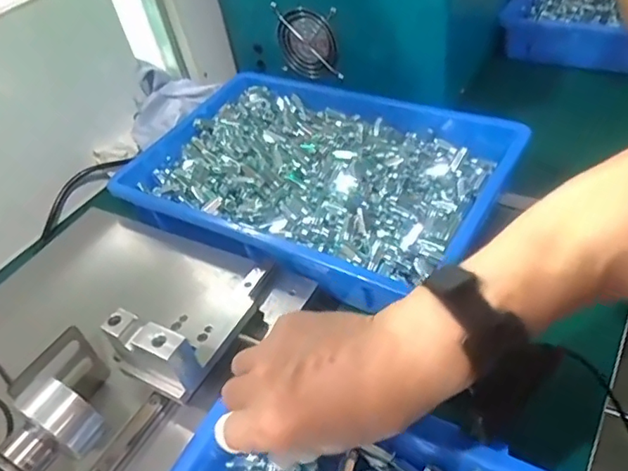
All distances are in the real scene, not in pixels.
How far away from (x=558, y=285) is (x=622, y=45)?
48.8cm

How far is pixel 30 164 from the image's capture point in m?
0.592

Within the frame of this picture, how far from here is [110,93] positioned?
62.4cm

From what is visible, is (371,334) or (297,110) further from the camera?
(297,110)

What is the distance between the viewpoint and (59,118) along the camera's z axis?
59.8 centimetres

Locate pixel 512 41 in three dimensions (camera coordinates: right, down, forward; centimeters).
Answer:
(25.6, -25.1, 70.4)

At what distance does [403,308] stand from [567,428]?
17.3 cm

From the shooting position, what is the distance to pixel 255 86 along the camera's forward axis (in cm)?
66.5

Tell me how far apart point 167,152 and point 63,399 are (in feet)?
1.143

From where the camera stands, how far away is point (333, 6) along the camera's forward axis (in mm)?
608

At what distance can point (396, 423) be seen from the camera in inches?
11.89

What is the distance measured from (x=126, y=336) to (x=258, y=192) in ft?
0.698

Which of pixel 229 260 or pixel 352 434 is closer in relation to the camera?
pixel 352 434

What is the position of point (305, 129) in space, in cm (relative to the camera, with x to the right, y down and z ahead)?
(-0.9, -11.8, 60.8)

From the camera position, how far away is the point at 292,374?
30.6cm

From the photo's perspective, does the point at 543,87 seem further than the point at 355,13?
Yes

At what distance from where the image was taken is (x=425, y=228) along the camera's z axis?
50.3cm

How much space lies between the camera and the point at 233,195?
1.784 ft

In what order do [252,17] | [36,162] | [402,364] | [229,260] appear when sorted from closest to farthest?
[402,364]
[229,260]
[36,162]
[252,17]

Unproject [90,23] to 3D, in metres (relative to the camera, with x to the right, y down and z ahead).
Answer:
(-0.242, -0.230, 0.592)

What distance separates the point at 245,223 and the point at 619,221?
0.312 metres

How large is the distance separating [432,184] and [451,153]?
0.050m

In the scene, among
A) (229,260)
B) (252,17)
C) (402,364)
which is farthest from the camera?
(252,17)
